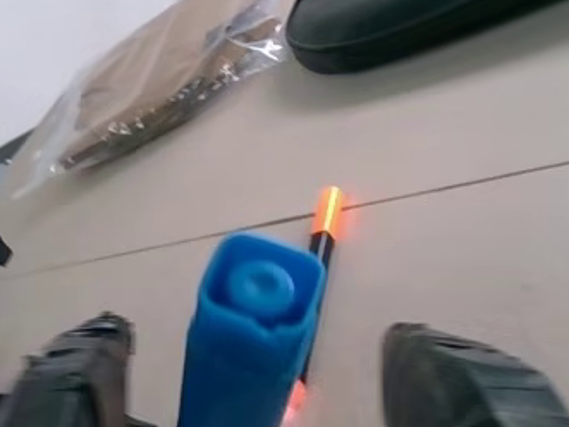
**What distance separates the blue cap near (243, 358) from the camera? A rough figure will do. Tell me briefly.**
Estimated at 3 inches.

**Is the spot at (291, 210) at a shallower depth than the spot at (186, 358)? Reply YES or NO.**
NO

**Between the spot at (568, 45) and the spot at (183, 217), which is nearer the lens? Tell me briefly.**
The spot at (568, 45), by the look of it.

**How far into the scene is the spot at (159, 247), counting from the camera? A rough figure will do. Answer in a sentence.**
It's roughly 17 inches from the lens.

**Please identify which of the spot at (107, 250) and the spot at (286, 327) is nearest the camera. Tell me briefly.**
Going with the spot at (286, 327).

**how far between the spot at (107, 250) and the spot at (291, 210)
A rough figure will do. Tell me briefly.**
About 7 inches, straight-line.

